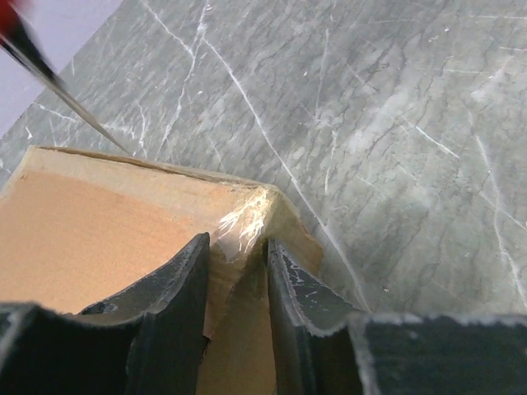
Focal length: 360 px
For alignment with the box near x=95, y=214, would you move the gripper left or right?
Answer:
left
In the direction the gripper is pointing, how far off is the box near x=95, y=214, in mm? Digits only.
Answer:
39
